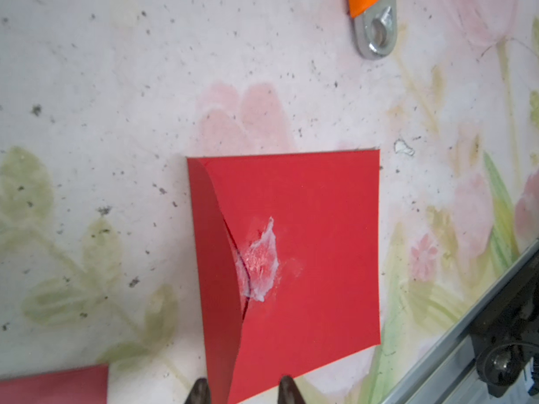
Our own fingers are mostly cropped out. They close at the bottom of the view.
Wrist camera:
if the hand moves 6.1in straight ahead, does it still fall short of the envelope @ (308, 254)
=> nope
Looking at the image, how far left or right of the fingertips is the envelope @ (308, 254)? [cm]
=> 3cm right
